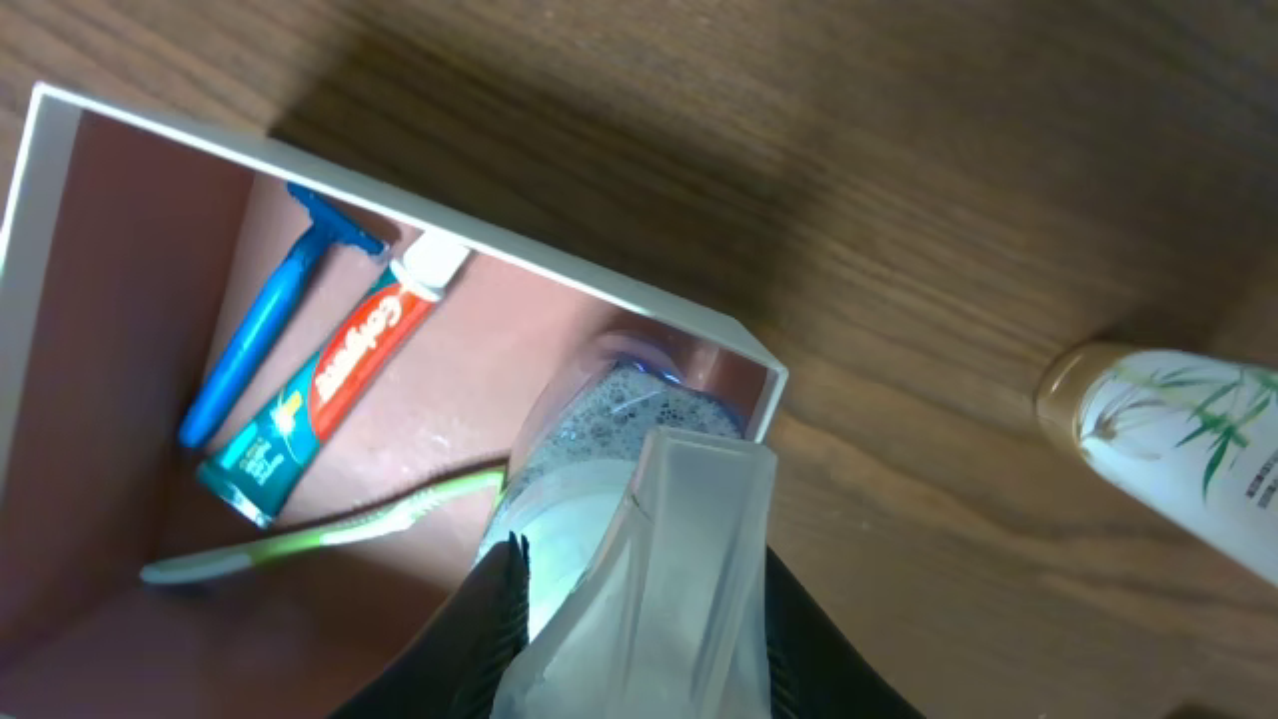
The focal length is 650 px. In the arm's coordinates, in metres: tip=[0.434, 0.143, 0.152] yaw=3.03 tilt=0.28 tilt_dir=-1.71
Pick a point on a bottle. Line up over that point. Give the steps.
Bottle: at (1161, 412)
Where the gripper would land: (631, 594)
Gap right in the image ≈ 0.159 m
Gap up in the image ≈ 0.003 m
Image right, in the arm's axes = (cos(yaw), sin(yaw)) = (cos(3.03), sin(3.03)) = (-0.994, 0.111)
Image up, in the arm's axes = (-sin(yaw), cos(yaw)) = (-0.111, -0.994)
Move = gap right × image right + gap up × image up = 0.159 × (-0.994, 0.111) + 0.003 × (-0.111, -0.994) = (-0.158, 0.015) m
Target = tip + move = (0.434, 0.143) + (-0.158, 0.015) = (0.276, 0.158) m
Length of the move = √((-0.158)² + 0.015²) = 0.159 m
Lined up already (within 0.02 m)? 0.159 ≥ 0.02, so no
